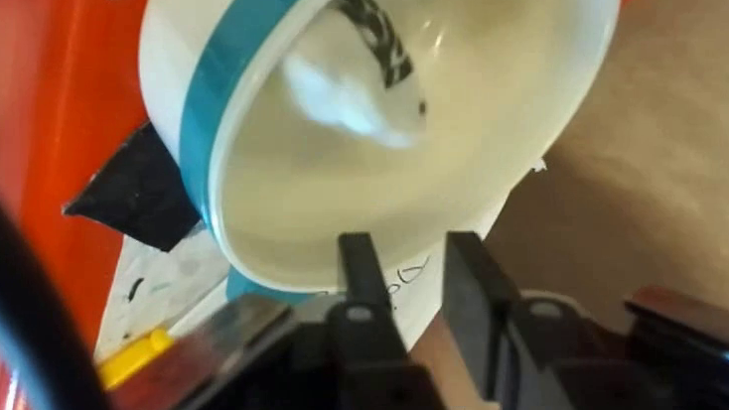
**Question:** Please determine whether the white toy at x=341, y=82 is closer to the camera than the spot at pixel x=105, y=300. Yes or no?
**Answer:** Yes.

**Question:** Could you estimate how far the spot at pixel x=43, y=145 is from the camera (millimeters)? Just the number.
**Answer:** 210

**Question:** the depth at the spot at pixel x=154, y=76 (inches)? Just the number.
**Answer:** 6.9

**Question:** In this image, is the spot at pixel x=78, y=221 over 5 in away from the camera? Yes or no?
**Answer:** Yes.

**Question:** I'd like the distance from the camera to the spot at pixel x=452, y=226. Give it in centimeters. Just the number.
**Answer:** 23.9

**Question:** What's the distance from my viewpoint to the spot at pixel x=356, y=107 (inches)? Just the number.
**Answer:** 8.7

